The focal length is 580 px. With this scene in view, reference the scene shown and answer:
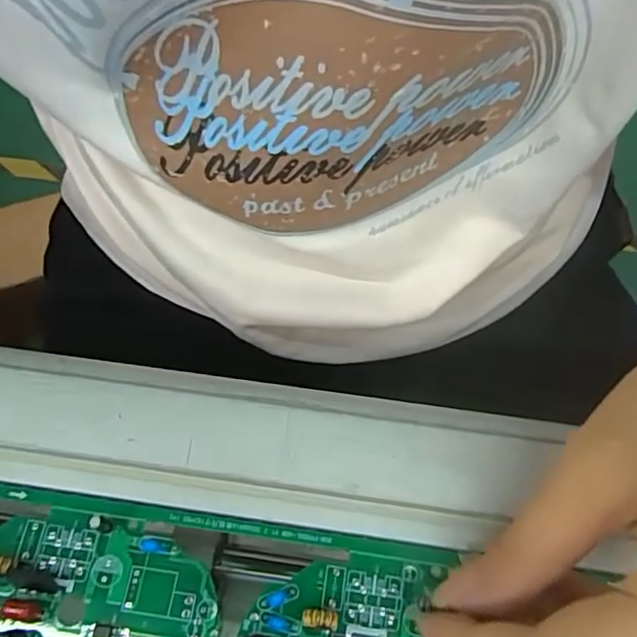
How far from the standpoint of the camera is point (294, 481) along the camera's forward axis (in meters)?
0.191

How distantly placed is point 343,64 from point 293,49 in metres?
0.019

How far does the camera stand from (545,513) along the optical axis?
143 millimetres

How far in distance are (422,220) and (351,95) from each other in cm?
8.7

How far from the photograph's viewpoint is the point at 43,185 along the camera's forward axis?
1260mm

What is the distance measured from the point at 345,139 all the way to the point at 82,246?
306mm

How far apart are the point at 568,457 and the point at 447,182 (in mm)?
142

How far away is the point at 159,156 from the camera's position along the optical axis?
0.784 ft

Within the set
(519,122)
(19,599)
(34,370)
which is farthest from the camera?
(519,122)

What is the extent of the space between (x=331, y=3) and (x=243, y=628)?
0.644ft

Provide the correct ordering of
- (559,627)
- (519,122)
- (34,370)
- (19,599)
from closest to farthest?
1. (559,627)
2. (19,599)
3. (34,370)
4. (519,122)

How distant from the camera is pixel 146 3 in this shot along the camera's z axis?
7.51 inches

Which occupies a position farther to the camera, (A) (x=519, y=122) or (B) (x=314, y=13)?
(A) (x=519, y=122)

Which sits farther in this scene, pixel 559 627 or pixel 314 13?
pixel 314 13

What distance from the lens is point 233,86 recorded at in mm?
212

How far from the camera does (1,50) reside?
0.711 feet

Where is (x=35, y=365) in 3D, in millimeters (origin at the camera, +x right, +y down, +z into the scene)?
(-103, 18, 211)

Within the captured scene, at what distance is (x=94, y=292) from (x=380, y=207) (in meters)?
0.289

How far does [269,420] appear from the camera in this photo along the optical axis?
202 millimetres

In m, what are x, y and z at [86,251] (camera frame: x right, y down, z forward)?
(-0.177, -0.049, 0.449)

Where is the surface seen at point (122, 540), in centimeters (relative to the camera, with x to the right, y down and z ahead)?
(-6.8, 7.7, 19.4)

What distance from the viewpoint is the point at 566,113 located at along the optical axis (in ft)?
0.730

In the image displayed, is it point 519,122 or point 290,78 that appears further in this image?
point 519,122
